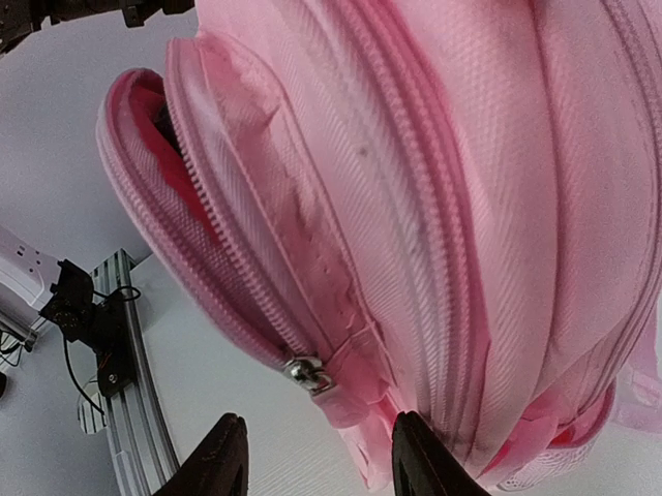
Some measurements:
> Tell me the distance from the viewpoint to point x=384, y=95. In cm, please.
5.8cm.
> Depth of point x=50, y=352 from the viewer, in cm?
53.8cm.
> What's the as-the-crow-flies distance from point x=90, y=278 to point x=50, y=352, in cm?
27.2cm.
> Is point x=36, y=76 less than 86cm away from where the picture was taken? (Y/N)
Y.
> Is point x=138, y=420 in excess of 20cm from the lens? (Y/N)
Y.
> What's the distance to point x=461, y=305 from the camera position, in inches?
2.7in.
